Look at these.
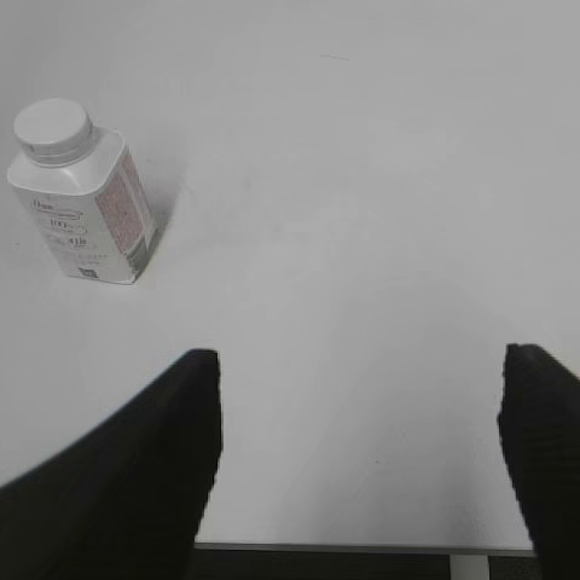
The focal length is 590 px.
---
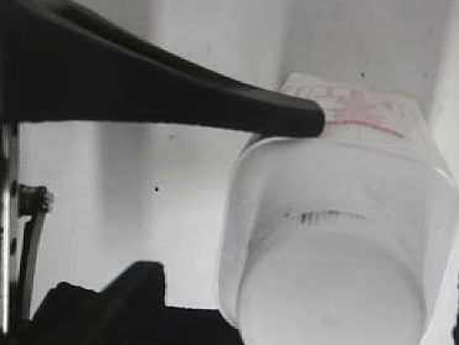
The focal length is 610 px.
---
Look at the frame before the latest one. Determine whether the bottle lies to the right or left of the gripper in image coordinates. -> left
